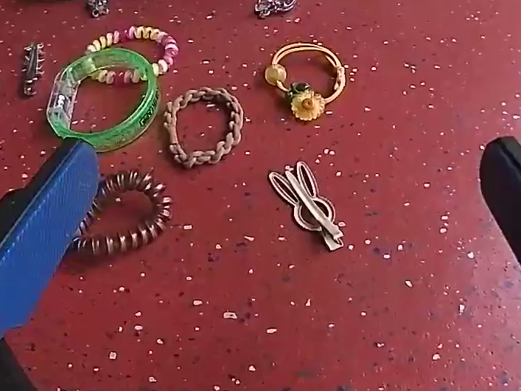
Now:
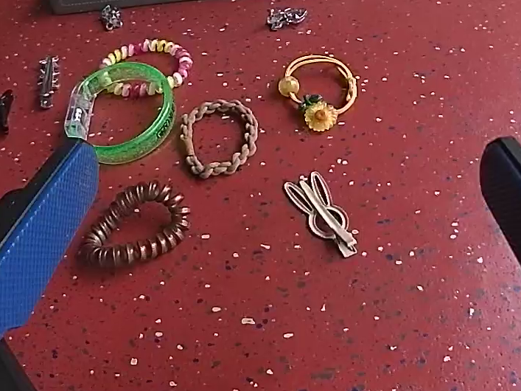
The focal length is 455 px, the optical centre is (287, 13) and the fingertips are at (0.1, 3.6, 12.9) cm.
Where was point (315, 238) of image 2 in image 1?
[301, 230]
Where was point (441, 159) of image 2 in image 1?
[431, 151]
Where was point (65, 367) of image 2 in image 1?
[42, 360]
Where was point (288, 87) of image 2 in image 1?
[275, 75]
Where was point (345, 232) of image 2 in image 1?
[331, 225]
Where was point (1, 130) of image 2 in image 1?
out of view
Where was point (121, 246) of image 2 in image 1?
[100, 236]
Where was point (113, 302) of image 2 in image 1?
[92, 294]
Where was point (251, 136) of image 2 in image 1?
[236, 125]
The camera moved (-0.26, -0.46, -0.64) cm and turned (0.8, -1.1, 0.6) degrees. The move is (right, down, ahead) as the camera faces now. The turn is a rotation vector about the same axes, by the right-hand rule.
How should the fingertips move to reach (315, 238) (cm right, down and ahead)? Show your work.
Same point in image 1: (301, 230)
Lens distortion: too large to triangulate
Estimated depth ≈ 20.6 cm
Right of the camera ≈ 1.4 cm
Down from the camera ≈ 11.1 cm
Offset = (right, down, depth) − fingertips = (1.4, 11.1, 20.6) − (0.1, 3.6, 12.9) = (1.3, 7.5, 7.7) cm
Is that point where the fingertips would close? no
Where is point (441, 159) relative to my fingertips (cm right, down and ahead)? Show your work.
Same point in image 1: (431, 151)
Lens distortion: too large to triangulate
Estimated depth ≈ 24.2 cm
Right of the camera ≈ 8.9 cm
Down from the camera ≈ 8.4 cm
Offset = (right, down, depth) − fingertips = (8.9, 8.4, 24.2) − (0.1, 3.6, 12.9) = (8.8, 4.8, 11.3) cm
Is that point where the fingertips would close? no
